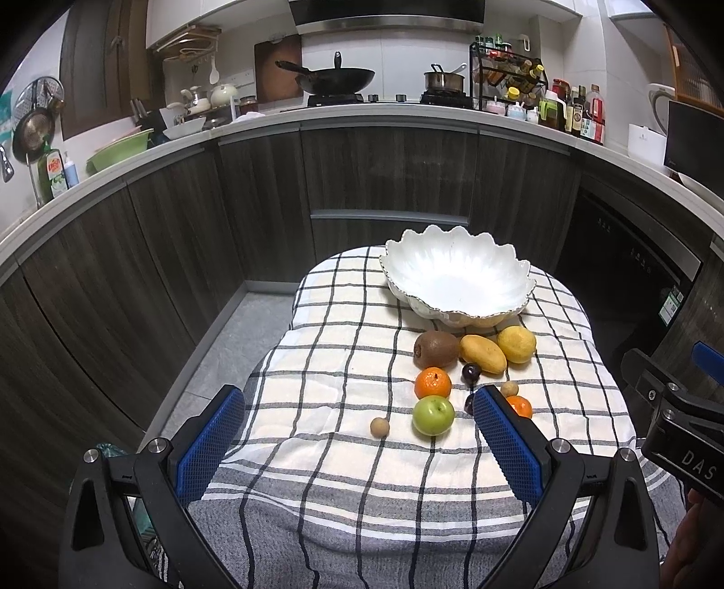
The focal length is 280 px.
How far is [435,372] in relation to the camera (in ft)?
1.083

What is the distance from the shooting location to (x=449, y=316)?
0.387 m

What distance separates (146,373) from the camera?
2.234 ft

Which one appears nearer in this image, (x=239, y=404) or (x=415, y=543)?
(x=239, y=404)

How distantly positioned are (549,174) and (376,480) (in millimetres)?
1032

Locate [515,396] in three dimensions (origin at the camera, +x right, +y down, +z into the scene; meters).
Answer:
(0.198, 0.112, 0.299)

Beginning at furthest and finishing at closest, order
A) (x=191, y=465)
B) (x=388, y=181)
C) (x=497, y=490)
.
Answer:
(x=388, y=181), (x=497, y=490), (x=191, y=465)

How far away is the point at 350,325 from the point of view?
1.490ft

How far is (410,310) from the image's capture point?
48.0 cm

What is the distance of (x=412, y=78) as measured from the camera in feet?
3.313

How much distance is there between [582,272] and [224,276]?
1409 mm

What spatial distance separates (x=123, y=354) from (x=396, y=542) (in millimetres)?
817

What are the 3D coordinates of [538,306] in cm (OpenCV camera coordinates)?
(35.5, -0.1, 46.6)

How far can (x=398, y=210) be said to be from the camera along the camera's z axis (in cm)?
95.0

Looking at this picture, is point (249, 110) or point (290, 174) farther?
point (249, 110)

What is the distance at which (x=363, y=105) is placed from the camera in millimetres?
704

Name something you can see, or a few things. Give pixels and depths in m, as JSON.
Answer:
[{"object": "kiwi", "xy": [435, 349], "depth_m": 0.354}, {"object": "green apple", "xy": [432, 415], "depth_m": 0.280}, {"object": "white scalloped bowl", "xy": [457, 277], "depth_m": 0.542}, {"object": "grey floor", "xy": [226, 335], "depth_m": 1.121}, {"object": "lemon", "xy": [517, 345], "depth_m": 0.350}, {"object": "mango", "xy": [483, 354], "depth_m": 0.357}]

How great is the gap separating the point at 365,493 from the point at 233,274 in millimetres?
1145
